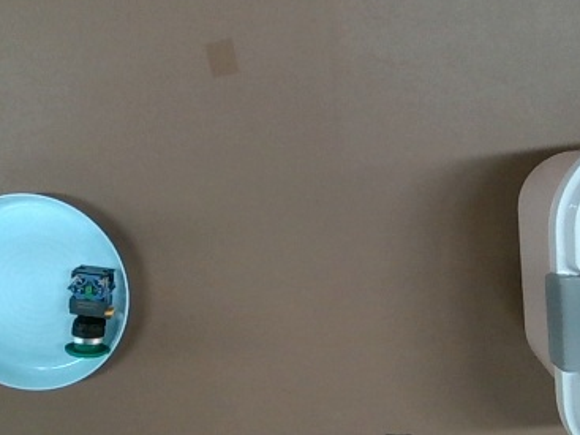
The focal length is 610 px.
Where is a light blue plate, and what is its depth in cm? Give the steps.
Position in the image: (7, 257)
Endpoints: (30, 195), (30, 388)
Size in pixels = 388 − 195 = 193 px
Real size ≈ 18.1 cm
Depth = focal length × real size ÷ size in pixels = 610 × 18.1 ÷ 193 = 57.2 cm
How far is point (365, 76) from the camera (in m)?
0.527
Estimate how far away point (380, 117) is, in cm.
53.1
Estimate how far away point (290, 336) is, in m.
0.565
